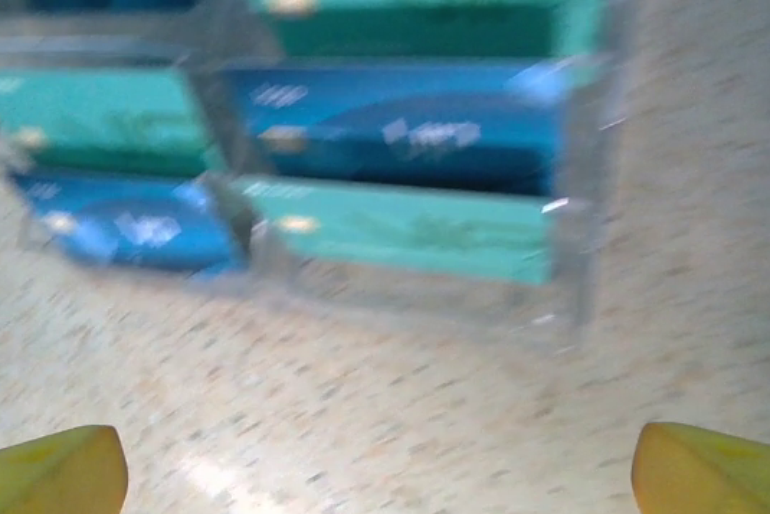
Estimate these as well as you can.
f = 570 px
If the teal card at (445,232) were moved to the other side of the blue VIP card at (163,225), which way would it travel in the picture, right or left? left
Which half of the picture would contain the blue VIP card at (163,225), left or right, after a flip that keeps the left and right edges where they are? left
